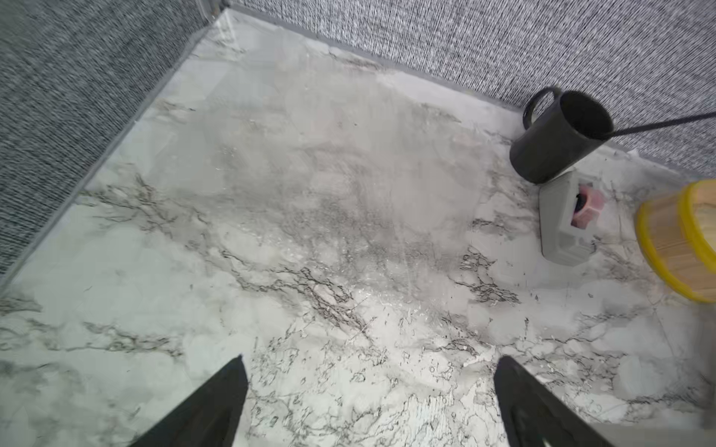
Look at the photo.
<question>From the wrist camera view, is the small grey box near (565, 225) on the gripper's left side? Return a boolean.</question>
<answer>False</answer>
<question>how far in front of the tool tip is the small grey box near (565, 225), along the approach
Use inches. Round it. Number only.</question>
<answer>9</answer>
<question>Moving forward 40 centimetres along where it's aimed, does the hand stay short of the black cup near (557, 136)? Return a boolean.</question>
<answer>False</answer>
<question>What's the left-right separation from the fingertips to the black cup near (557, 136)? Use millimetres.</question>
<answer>right 251</answer>
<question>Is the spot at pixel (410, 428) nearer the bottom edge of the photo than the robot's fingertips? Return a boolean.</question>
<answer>True</answer>
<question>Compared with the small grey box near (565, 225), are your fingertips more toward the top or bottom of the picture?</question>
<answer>Bottom</answer>
